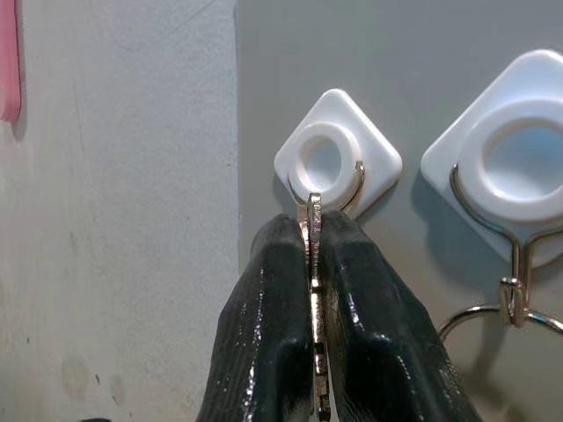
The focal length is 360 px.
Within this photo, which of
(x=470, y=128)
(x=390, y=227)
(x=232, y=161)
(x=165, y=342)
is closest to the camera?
(x=470, y=128)

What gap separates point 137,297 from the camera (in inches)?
10.27

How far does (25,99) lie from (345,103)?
45.1cm

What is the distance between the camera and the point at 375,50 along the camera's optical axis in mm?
124

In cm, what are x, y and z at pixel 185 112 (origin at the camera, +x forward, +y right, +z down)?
(21.1, -5.6, -5.5)

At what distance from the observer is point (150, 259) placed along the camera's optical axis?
0.246 metres

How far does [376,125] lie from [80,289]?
32.6 centimetres

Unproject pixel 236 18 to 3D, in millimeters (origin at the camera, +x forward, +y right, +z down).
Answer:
(177, -22, -92)

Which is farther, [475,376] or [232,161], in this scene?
[232,161]

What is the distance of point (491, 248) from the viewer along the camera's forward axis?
0.099 metres

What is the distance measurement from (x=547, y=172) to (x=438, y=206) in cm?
2.9

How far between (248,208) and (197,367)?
0.107 meters

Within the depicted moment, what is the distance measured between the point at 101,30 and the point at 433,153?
0.277m

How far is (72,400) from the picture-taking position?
364 millimetres

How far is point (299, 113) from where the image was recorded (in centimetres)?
14.7

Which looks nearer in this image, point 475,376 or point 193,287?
point 475,376

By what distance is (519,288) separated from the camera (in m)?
0.094

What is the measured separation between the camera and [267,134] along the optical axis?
0.532 ft

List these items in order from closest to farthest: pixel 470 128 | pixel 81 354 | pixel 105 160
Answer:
pixel 470 128, pixel 105 160, pixel 81 354

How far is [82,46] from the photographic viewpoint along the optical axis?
1.000ft

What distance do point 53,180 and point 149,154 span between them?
0.203m

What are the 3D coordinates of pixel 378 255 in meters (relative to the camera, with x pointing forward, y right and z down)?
(0.075, 0.020, 0.010)
